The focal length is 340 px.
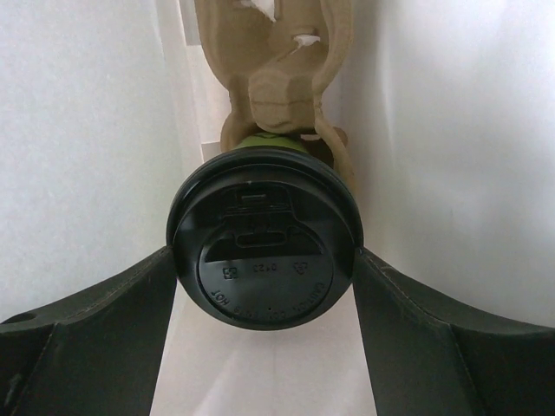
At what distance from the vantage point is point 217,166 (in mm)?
132

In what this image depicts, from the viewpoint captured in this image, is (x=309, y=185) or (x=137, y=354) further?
(x=309, y=185)

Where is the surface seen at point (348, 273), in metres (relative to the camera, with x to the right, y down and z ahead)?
(0.029, 0.026, 0.143)

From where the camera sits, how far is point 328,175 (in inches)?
5.35

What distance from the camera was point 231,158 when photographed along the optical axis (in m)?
0.132

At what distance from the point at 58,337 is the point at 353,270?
10.8cm

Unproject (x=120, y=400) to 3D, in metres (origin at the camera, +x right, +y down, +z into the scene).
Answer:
(-0.043, 0.051, 0.091)

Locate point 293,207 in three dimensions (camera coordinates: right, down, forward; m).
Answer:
(0.005, -0.002, 0.130)

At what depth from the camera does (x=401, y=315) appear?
8.8cm

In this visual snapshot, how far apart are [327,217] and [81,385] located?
92mm

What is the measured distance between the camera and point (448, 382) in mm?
64

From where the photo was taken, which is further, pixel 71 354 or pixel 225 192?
pixel 225 192

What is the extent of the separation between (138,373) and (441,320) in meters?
0.088

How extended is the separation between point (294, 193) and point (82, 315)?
78 millimetres

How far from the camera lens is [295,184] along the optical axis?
128 mm

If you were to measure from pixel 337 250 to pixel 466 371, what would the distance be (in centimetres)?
8.1

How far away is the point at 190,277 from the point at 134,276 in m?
0.035

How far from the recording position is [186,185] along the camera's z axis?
0.436 feet

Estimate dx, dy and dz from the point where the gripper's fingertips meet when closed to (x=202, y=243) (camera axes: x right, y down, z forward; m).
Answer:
(-0.024, -0.006, -0.015)

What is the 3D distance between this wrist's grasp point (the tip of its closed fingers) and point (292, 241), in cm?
2.0

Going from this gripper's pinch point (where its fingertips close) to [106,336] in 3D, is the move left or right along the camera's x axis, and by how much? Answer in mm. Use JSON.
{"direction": "left", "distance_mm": 37}

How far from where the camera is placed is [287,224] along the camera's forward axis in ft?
0.434

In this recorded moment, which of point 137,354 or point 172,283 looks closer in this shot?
point 137,354

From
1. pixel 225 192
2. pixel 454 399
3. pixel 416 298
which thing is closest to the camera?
pixel 454 399

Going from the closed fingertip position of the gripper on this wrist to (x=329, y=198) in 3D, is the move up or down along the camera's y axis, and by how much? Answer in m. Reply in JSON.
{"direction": "up", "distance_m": 0.024}

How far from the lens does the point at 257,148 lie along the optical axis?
0.134 metres

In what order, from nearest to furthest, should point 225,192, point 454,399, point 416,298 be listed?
point 454,399, point 416,298, point 225,192
